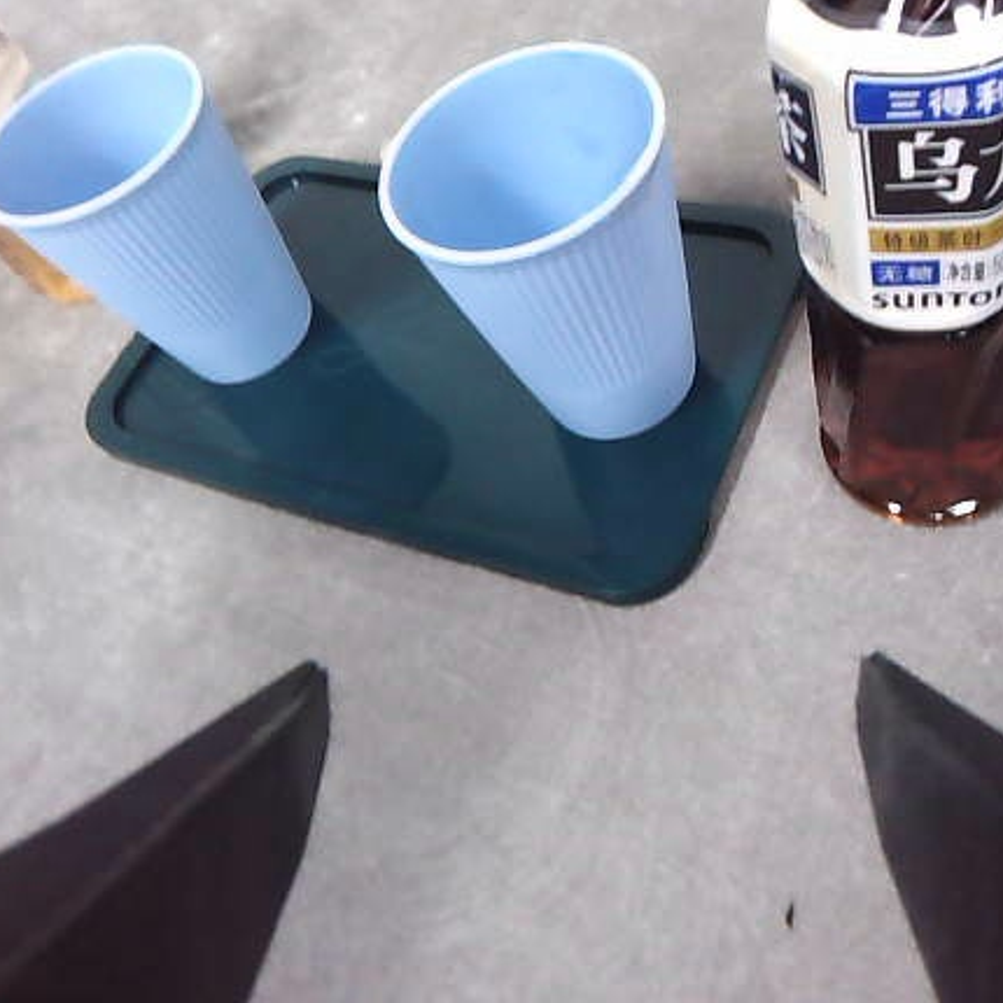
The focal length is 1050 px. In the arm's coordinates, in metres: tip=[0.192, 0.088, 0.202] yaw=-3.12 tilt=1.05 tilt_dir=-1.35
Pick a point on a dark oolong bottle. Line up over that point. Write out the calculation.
Dark oolong bottle: at (941, 211)
Where the gripper would land: (817, 982)
Offset right in the picture ≈ 0.057 m
Offset up in the picture ≈ 0.108 m
Picture right, in the arm's axes = (cos(yaw), sin(yaw)) = (cos(-3.12), sin(-3.12)) = (-1.000, -0.022)
Picture up, in the arm's axes = (-sin(yaw), cos(yaw)) = (0.022, -1.000)
Move = offset right × picture right + offset up × picture up = 0.057 × (-1.000, -0.022) + 0.108 × (0.022, -1.000) = (-0.055, -0.109) m
New position = tip + move = (0.192, 0.088) + (-0.055, -0.109) = (0.137, -0.021) m
Distance to move = √((-0.055)² + (-0.109)²) = 0.122 m
Lined up already (within 0.02 m)? 0.122 ≥ 0.02, so no
